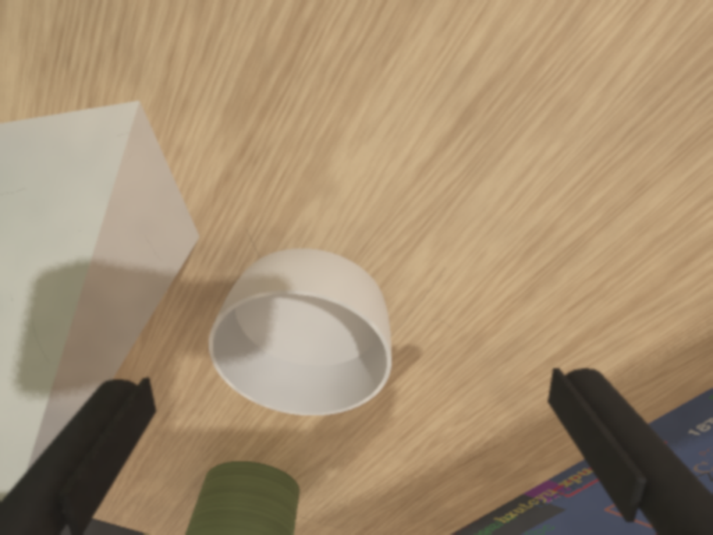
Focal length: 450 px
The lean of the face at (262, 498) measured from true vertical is 1 deg.
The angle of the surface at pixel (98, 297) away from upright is 0 deg.
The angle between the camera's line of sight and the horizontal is 53 deg.
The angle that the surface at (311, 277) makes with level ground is 89 deg.
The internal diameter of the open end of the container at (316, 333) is 6.9cm.
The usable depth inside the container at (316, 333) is 2.5cm.
